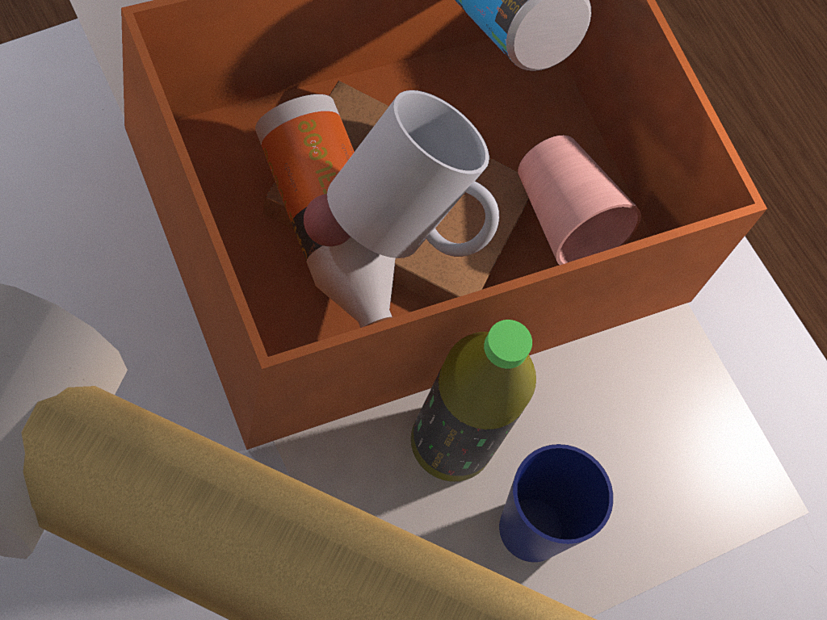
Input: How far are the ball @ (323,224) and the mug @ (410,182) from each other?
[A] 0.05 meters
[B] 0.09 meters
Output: [B] 0.09 meters
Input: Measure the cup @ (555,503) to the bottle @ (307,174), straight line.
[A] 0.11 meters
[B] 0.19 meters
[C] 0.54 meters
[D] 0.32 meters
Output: [D] 0.32 meters
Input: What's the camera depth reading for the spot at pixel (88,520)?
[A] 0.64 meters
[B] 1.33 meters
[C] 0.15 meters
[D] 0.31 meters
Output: [A] 0.64 meters
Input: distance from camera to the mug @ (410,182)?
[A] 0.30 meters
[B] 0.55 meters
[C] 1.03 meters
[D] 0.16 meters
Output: [C] 1.03 meters
